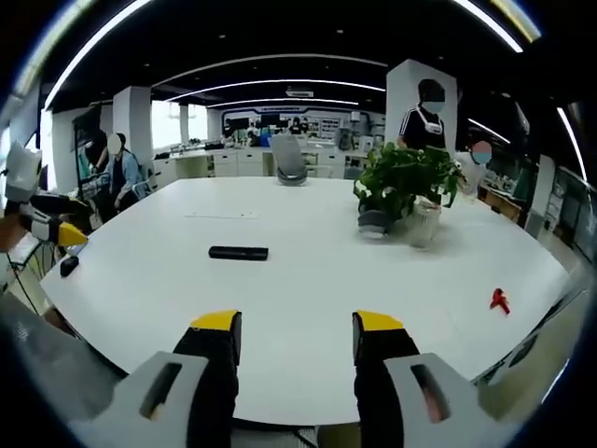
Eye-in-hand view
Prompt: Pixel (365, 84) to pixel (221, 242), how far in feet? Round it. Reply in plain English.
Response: Approximately 16ft.

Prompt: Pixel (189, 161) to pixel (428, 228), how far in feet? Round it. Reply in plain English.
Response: Approximately 12ft.

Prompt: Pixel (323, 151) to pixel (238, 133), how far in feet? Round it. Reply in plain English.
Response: Approximately 10ft.

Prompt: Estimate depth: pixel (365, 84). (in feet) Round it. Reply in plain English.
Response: I'd say 12ft.

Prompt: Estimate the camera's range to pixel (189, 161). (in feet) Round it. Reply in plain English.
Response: Maybe 10ft.

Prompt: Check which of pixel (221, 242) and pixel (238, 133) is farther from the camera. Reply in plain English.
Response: Pixel (238, 133) is more distant.

